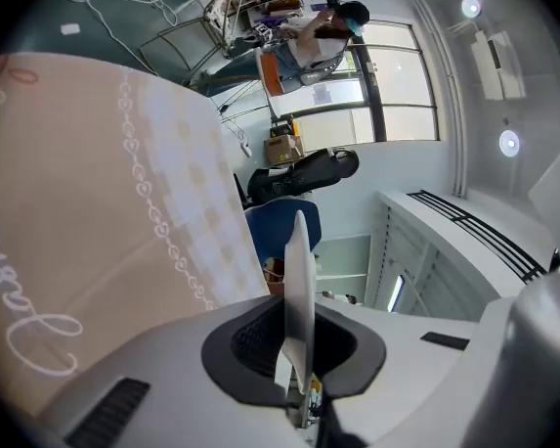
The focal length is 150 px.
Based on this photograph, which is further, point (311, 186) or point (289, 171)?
point (289, 171)

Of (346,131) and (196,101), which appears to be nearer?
(196,101)

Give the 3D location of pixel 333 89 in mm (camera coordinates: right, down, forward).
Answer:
(1173, -3011, 2479)

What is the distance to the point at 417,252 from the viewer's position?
77.14 inches

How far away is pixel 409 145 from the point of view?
240.5 cm

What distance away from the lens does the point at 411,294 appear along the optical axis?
6.577 ft

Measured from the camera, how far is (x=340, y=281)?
14.249 ft

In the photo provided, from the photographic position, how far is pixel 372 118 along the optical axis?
254.3 cm

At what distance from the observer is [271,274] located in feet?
5.690

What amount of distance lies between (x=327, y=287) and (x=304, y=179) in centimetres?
450.2

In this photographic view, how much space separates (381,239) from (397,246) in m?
0.727

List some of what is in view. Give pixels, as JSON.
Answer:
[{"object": "matte pinkish-beige tablecloth", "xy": [80, 199]}, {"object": "plate", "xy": [299, 268]}]

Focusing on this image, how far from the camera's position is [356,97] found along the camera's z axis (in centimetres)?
244.5

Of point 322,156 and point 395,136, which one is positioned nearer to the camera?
point 322,156

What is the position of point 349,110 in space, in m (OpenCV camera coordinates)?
(1.546, -2.581, 2.631)

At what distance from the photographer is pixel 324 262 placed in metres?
4.155

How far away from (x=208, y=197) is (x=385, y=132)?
4026mm

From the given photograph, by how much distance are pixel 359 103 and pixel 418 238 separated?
307.0 cm
